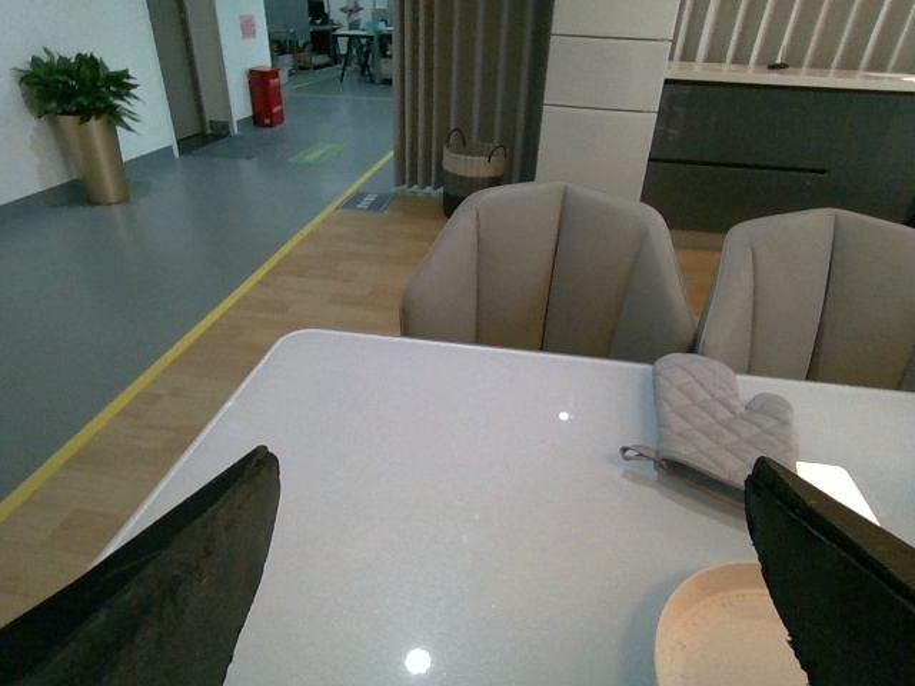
Which way is the plate at (722, 635) from the fingertips, left or right, and how far? Roughly is fine.
Answer:
Something like 201 millimetres to the right.
Please estimate how far the plate at (722, 635) lies ahead of the gripper tips along its pointing axis. Roughly is fine.
Answer:
Approximately 194 millimetres.
How big a vertical shift, in the gripper frame, aims the gripper at the plate at (722, 635)? Roughly is fine.
Answer:
Roughly 346 millimetres down.
